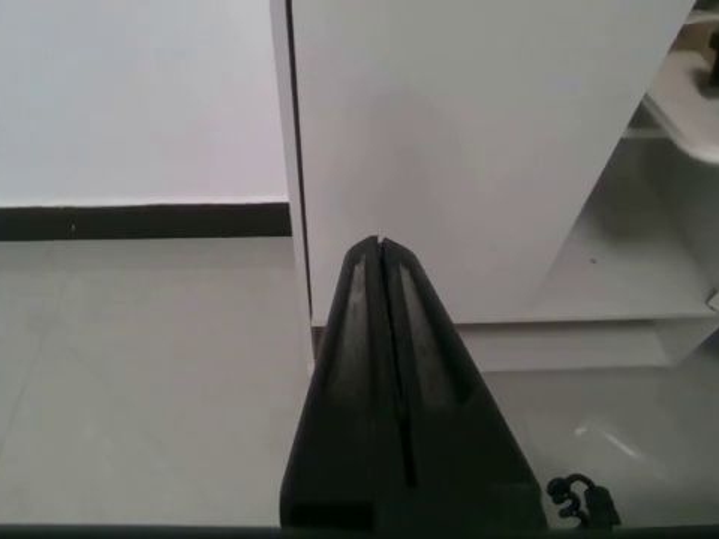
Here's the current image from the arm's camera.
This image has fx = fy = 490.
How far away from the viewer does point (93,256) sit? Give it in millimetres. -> 660 millimetres from the camera.
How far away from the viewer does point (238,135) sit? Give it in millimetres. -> 578 millimetres from the camera.
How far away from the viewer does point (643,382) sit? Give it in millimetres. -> 592 millimetres from the camera.
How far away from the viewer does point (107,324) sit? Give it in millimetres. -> 601 millimetres from the camera.
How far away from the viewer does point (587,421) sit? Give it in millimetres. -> 560 millimetres from the camera.
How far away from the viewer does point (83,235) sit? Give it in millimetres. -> 665 millimetres from the camera.
